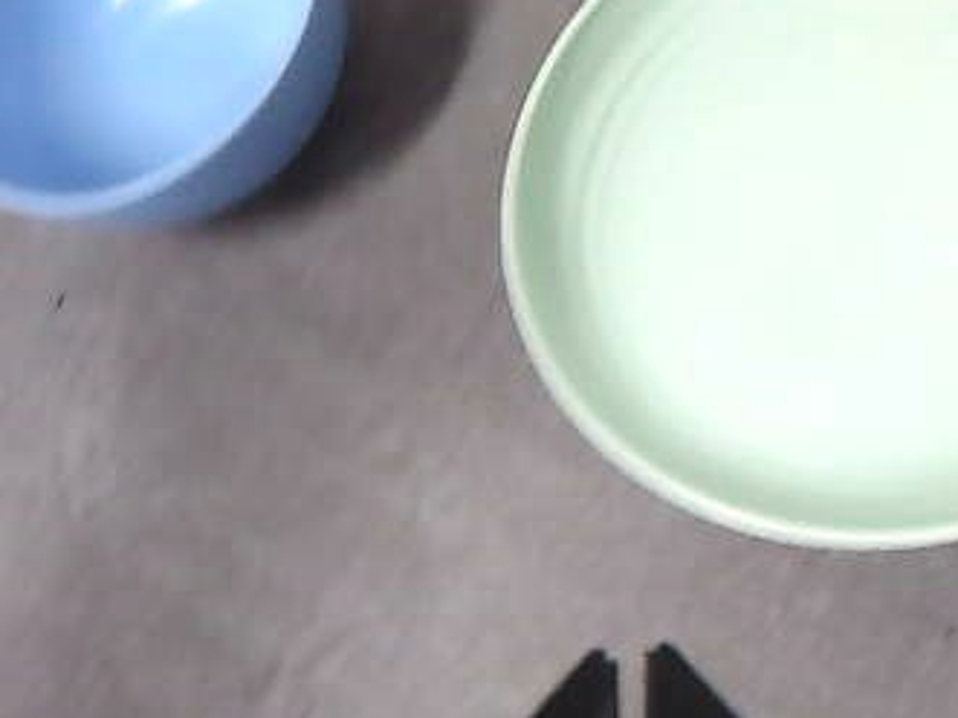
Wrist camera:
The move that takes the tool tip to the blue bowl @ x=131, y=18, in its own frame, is 16.3 cm left, 2.6 cm up and 34.3 cm forward.
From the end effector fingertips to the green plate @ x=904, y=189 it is 25.6 cm.
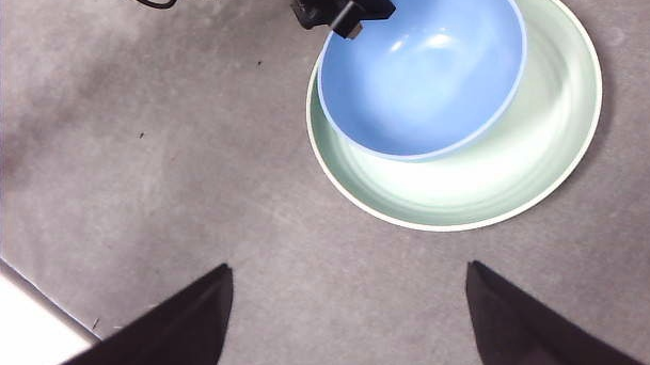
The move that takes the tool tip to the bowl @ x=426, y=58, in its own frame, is 5.9 cm right, 1.3 cm up and 27.1 cm forward.
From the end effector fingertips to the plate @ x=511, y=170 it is 23.0 cm.
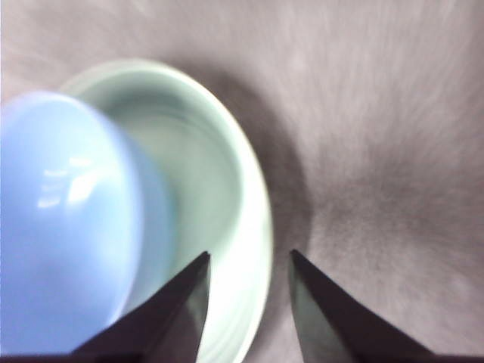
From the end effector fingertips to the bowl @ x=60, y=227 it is 15.0 cm.
